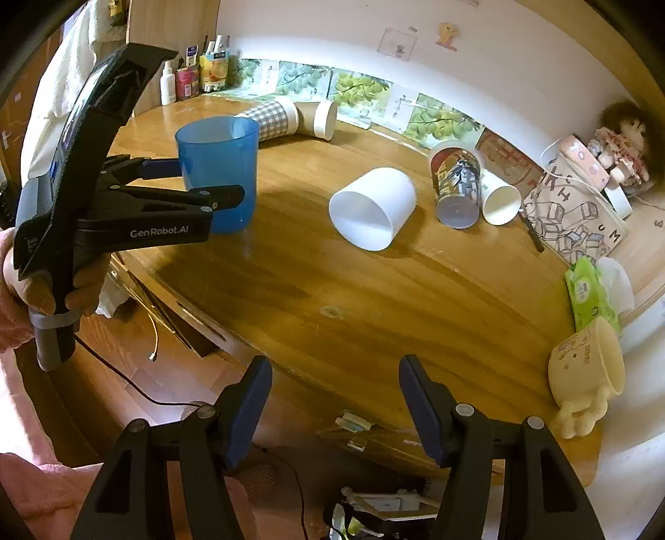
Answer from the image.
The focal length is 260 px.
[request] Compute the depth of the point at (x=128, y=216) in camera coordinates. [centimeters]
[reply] Estimated at 8.9 centimeters.
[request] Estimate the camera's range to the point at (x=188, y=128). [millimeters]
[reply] It's roughly 152 millimeters from the lens.
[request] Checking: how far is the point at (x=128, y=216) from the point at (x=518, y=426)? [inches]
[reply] Roughly 7.3 inches.
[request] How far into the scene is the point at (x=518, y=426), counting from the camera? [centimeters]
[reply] The point at (x=518, y=426) sits about 6.3 centimeters away.
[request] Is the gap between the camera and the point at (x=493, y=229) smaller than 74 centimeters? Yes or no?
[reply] yes
